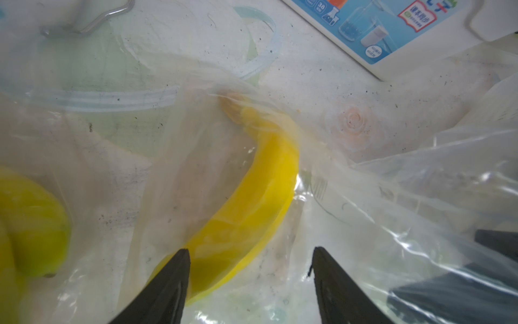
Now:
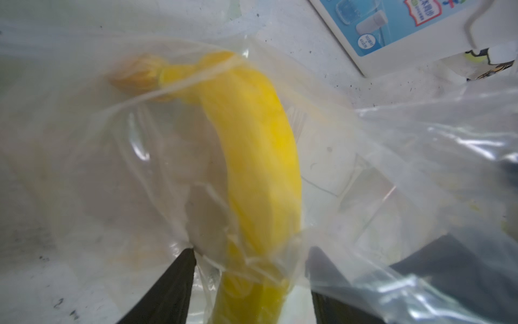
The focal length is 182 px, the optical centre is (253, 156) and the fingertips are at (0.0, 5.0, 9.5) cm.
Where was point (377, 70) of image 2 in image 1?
[393, 73]
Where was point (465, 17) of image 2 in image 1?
[462, 18]
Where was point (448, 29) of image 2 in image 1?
[449, 29]
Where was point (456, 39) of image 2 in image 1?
[460, 36]
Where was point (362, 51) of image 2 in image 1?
[372, 59]
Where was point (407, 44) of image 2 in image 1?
[413, 47]
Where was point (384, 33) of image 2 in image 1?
[388, 42]
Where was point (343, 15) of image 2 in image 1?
[347, 34]
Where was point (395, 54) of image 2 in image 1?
[405, 58]
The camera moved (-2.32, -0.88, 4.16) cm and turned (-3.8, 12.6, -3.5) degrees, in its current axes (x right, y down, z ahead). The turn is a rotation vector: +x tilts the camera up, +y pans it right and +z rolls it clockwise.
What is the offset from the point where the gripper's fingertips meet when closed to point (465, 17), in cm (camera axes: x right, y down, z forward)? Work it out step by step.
Match in image 1: (462, 18)
Lens distortion: small
Corrected for the turn = (462, 18) rotated by (3.8, -12.6, 3.5) degrees = (400, 38)
Shift in x = 400 − 465 = -65 px
Pixels from centre = 400 − 253 = 147 px
Depth = (focal length × move right − pixels from centre × move ahead) / shift = (182 × (-2.32) − 147 × 4.16) / (-65) = (-422.24 − 611.52) / (-65) = -1033.76 / (-65) = 15.9 cm
Right of the camera ≈ 18.6 cm
Down from the camera ≈ -11.4 cm
Offset = (right, down, depth) − fingertips = (18.6, -11.4, 15.9) − (0.0, 5.0, 9.5) = (18.6, -16.4, 6.4) cm
Between the fingers? no
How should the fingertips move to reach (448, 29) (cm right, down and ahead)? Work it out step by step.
Match in image 1: (449, 29)
Lens distortion: small
Corrected for the turn = (449, 29) rotated by (3.8, -12.6, 3.5) degrees = (390, 45)
Shift in x = 390 − 448 = -58 px
Pixels from centre = 390 − 253 = 137 px
Depth = (focal length × move right − pixels from centre × move ahead) / shift = (182 × (-2.32) − 137 × 4.16) / (-58) = (-422.24 − 569.92) / (-58) = -992.16 / (-58) = 17.1 cm
Right of the camera ≈ 18.5 cm
Down from the camera ≈ -11.3 cm
Offset = (right, down, depth) − fingertips = (18.5, -11.3, 17.1) − (0.0, 5.0, 9.5) = (18.5, -16.3, 7.6) cm
Between the fingers? no
